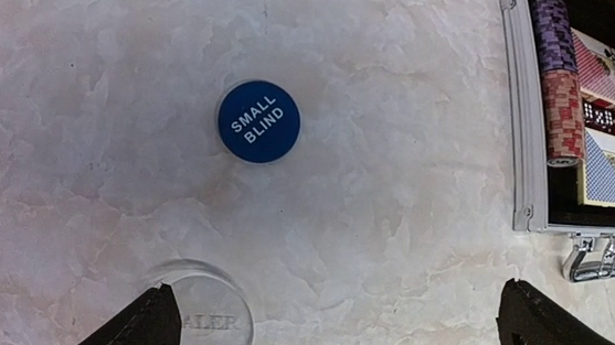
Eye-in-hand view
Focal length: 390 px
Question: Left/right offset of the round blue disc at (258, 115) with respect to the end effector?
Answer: 0.043 meters left

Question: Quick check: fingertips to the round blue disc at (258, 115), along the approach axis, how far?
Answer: 0.141 meters

